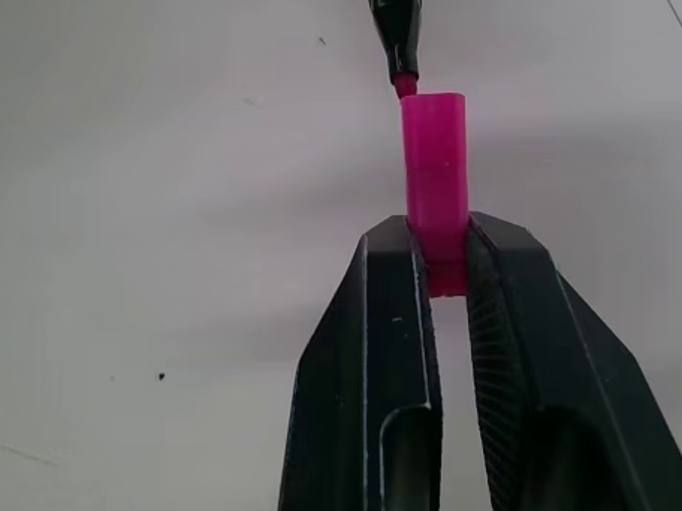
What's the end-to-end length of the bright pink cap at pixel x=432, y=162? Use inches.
1.3 in
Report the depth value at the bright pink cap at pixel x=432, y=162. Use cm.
9.4 cm
